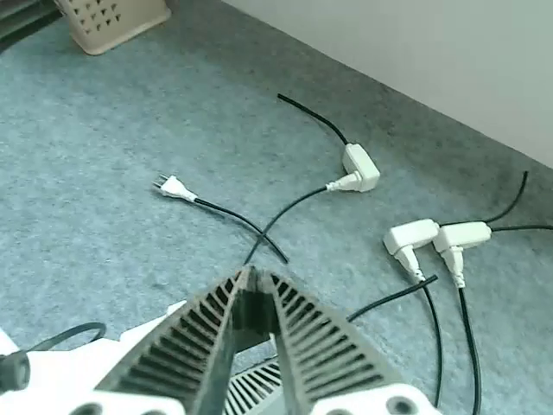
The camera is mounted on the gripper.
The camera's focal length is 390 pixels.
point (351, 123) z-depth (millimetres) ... 502
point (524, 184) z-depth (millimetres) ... 450
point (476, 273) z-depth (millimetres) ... 398
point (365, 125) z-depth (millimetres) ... 499
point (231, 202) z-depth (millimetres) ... 444
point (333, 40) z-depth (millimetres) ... 536
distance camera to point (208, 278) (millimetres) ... 399
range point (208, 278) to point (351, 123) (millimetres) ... 265
